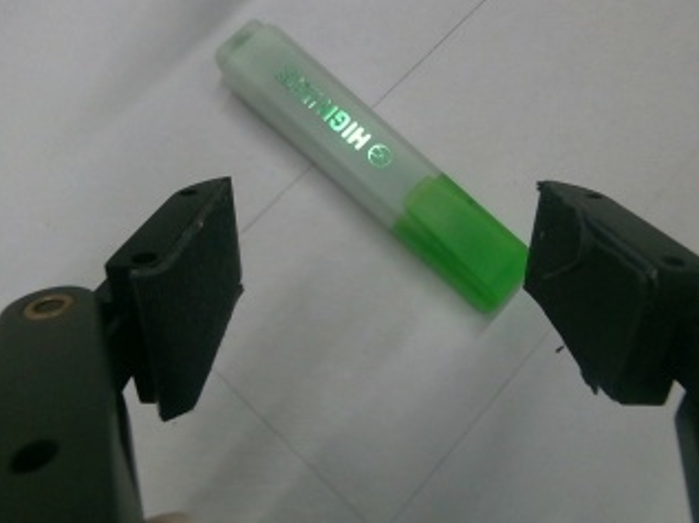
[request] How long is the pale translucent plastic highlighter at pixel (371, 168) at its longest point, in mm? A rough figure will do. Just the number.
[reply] 122
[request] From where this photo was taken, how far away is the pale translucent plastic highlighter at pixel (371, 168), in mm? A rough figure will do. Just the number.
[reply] 147
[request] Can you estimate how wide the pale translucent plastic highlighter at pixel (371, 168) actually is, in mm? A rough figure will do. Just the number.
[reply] 24
